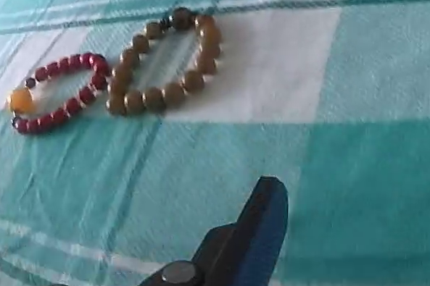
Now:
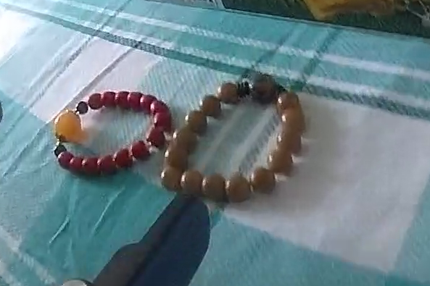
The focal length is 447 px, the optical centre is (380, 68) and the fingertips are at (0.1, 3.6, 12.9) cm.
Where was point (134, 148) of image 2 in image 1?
[81, 95]
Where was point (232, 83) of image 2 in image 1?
[155, 21]
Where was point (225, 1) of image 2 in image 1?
out of view
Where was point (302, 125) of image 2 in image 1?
[219, 36]
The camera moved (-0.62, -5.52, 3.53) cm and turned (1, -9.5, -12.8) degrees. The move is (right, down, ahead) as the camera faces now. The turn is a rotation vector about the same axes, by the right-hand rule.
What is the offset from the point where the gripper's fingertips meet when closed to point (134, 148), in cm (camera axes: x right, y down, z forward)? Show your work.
In image 1: (81, 95)
Lens distortion: too large to triangulate
Depth by eye ≈ 19.7 cm
Right of the camera ≈ -12.3 cm
Down from the camera ≈ 4.0 cm
Offset = (right, down, depth) - fingertips = (-12.3, 4.0, 19.7) - (0.1, 3.6, 12.9) = (-12.4, 0.4, 6.8) cm
Would closing now pinch that exact spot? no
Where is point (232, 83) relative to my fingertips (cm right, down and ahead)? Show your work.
In image 1: (155, 21)
Lens distortion: too large to triangulate
Depth by eye ≈ 22.2 cm
Right of the camera ≈ -7.6 cm
Down from the camera ≈ 0.8 cm
Offset = (right, down, depth) - fingertips = (-7.6, 0.8, 22.2) - (0.1, 3.6, 12.9) = (-7.7, -2.8, 9.3) cm
Would closing now pinch that exact spot? no
